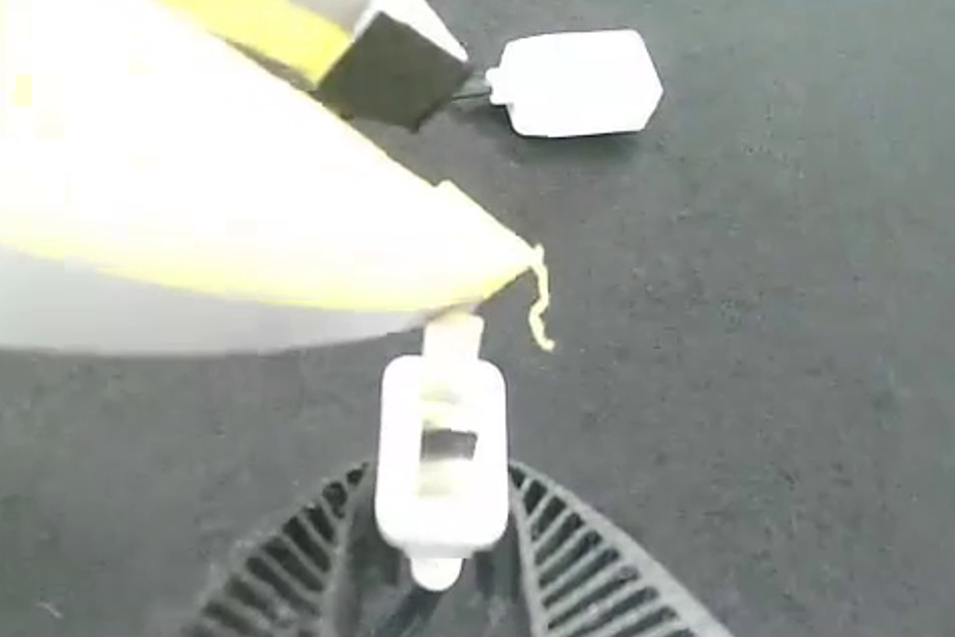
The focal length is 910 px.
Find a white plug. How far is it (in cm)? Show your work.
Pixel: (563, 83)
Endpoints: (493, 88), (658, 80)
Apparent size = √((658 − 493)² + (88 − 80)²) = 165 px
Actual size ≈ 5.4 cm
Depth = focal length × actual size / apparent size = 910 × 5.4 / 165 = 29.8 cm
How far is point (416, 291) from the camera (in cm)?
9.1
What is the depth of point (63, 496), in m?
0.216
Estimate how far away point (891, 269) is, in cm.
31.9
